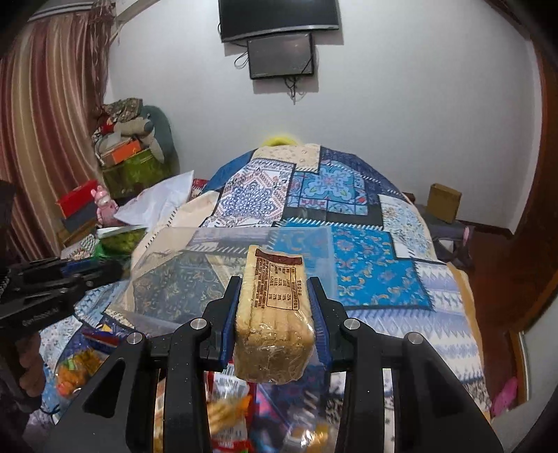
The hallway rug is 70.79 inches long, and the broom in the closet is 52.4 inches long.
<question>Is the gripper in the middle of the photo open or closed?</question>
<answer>It is closed around a packet.</answer>
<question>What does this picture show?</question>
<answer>A gripper holds a golden-tan packet in front of a clear plastic bin on a bed with a blue and white patchwork cover, with other colourful packets nearby.</answer>
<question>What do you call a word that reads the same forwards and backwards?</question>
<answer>A palindrome</answer>
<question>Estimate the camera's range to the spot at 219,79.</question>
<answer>117.1 centimeters.</answer>
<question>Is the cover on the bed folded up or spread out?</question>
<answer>It is spread out over the bed.</answer>
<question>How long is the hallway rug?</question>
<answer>70.79 inches</answer>
